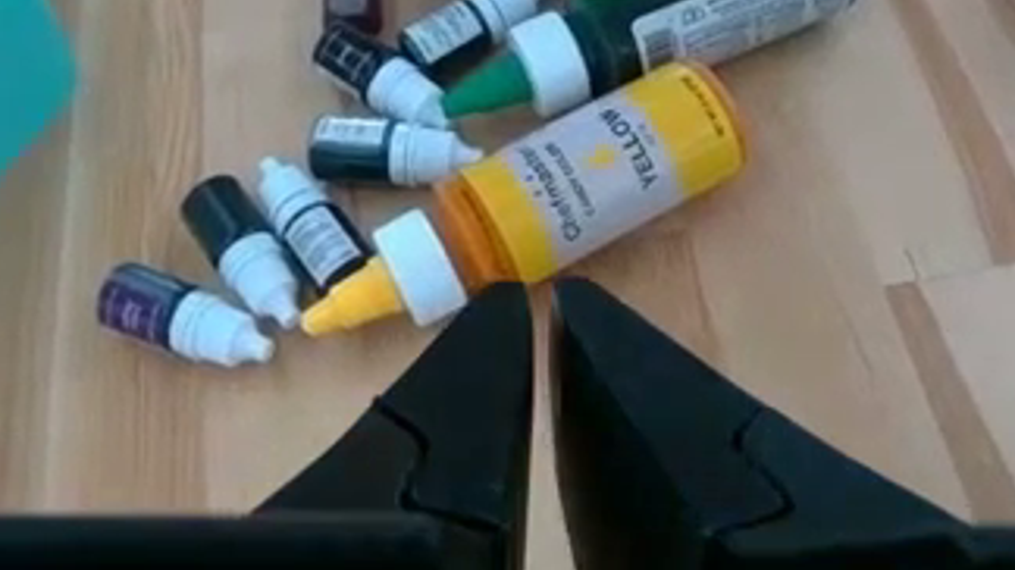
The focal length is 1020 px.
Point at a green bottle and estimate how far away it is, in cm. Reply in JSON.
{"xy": [706, 1], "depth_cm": 27.2}
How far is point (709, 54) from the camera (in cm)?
27.9
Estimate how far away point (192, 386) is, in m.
0.270
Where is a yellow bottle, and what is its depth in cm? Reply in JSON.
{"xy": [530, 208], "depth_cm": 24.7}
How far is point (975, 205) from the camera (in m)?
0.264
